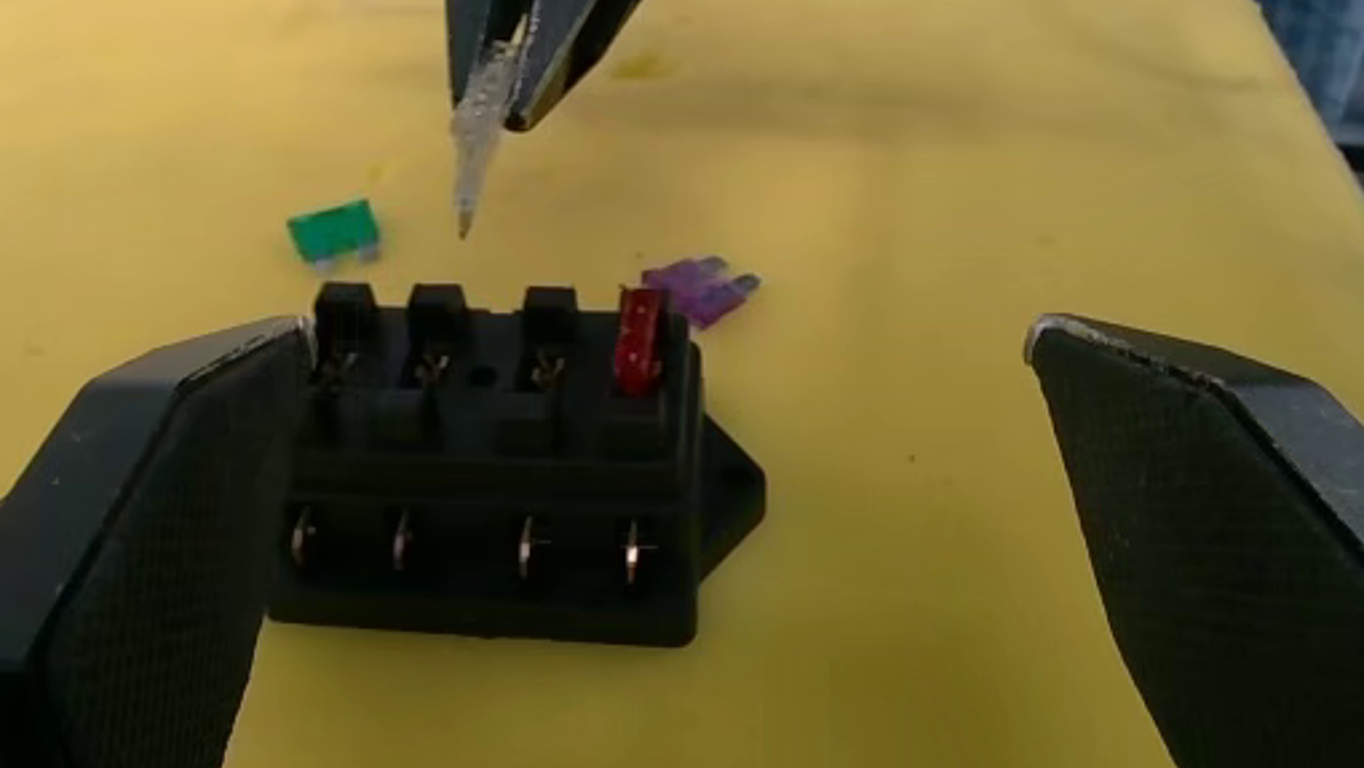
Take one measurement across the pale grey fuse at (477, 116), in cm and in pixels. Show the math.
Actual span ≈ 2.0 cm
Opposite edges: (454, 207), (498, 41)
Span in pixels = √((498 - 454)² + (207 - 41)²) = 172 px
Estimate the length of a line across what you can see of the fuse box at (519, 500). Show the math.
Actual span ≈ 5.1 cm
Opposite edges: (510, 635), (534, 288)
Span in pixels = √((534 - 510)² + (635 - 288)²) = 348 px
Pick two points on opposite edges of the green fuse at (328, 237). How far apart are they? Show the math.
Actual span ≈ 2.0 cm
Opposite edges: (291, 247), (379, 224)
Span in pixels = √((379 - 291)² + (247 - 224)²) = 91 px
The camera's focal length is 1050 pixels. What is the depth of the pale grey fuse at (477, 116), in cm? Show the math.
Depth = focal length × actual span / span in pixels = 1050 × 2.0 / 172 = 12.2 cm
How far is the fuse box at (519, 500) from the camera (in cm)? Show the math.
Depth = focal length × actual span / span in pixels = 1050 × 5.1 / 348 = 15.4 cm
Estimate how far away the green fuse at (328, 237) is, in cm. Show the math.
Depth = focal length × actual span / span in pixels = 1050 × 2.0 / 91 = 23.1 cm
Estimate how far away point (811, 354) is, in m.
0.19
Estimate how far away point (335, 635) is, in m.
0.15
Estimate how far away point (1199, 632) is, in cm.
7.5
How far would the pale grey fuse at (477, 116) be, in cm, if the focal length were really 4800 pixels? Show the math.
Depth = focal length × actual span / span in pixels = 4800 × 2.0 / 172 = 55.8 cm
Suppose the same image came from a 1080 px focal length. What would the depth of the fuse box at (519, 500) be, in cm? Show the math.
Depth = focal length × actual span / span in pixels = 1080 × 5.1 / 348 = 15.8 cm
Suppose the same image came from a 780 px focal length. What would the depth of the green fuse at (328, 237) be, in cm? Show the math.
Depth = focal length × actual span / span in pixels = 780 × 2.0 / 91 = 17.1 cm
